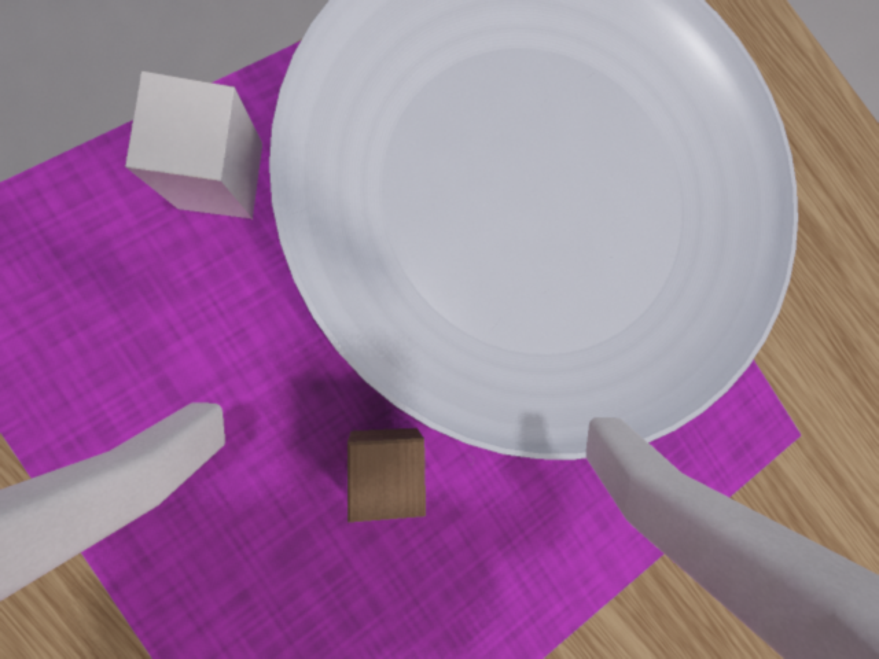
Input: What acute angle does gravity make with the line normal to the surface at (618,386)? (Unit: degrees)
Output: 24
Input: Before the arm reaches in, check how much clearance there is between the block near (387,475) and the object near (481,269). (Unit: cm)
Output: 0.4
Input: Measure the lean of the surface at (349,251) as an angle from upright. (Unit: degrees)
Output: 66
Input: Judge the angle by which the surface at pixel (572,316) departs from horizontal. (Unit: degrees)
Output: 0
